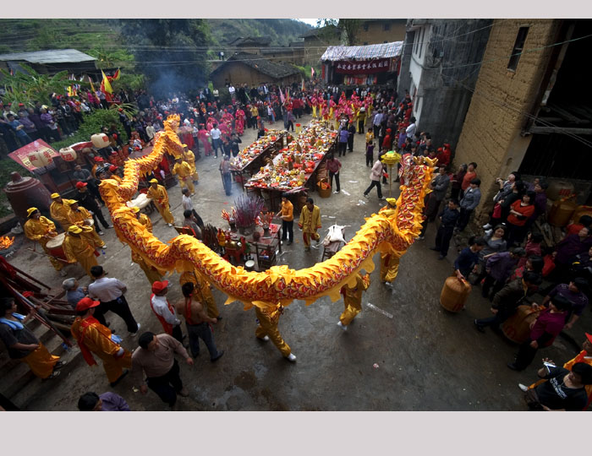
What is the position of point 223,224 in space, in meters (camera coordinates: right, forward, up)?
(-2.28, 8.85, 0.12)

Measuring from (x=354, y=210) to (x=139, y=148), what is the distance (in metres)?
9.67

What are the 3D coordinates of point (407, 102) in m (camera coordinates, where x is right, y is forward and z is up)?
(6.29, 15.88, 7.10)

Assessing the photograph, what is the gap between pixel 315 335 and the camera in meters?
5.33

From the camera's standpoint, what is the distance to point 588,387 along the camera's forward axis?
3.42 m

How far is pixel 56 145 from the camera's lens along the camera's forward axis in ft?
40.3

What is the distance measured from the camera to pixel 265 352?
16.6ft

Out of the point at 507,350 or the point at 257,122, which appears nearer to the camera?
the point at 507,350

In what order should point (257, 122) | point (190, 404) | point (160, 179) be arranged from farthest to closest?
1. point (257, 122)
2. point (160, 179)
3. point (190, 404)

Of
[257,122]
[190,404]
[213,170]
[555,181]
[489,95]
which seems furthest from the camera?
[257,122]

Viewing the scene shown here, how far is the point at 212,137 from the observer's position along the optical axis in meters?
13.8

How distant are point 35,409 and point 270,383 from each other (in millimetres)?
3709

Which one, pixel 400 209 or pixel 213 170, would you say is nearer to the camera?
pixel 400 209

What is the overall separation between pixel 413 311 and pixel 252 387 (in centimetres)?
343

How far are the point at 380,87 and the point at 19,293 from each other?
25.3m

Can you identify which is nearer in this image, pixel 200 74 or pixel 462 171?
pixel 462 171

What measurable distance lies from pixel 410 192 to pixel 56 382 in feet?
23.6

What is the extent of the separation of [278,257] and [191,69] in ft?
78.3

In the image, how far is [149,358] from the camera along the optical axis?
3.62 meters

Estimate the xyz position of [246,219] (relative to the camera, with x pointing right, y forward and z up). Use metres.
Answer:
(-1.25, 7.09, 0.20)

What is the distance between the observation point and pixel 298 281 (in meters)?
3.95

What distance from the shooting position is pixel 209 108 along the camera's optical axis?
2047 centimetres

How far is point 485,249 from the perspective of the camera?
5.54 meters
